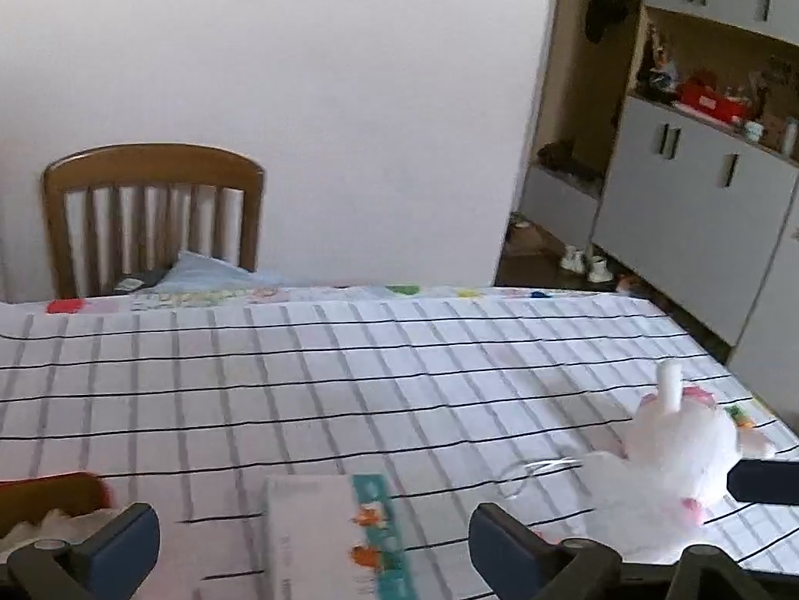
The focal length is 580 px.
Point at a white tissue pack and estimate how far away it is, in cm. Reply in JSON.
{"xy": [341, 547], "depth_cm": 33.5}
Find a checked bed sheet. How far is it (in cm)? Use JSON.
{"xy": [245, 386], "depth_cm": 49.2}
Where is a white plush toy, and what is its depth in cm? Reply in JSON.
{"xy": [682, 455], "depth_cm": 37.5}
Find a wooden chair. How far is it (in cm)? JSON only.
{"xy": [153, 217], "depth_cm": 113.3}
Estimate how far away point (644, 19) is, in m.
1.93
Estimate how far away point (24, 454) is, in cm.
39.4
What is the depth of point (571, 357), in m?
0.58
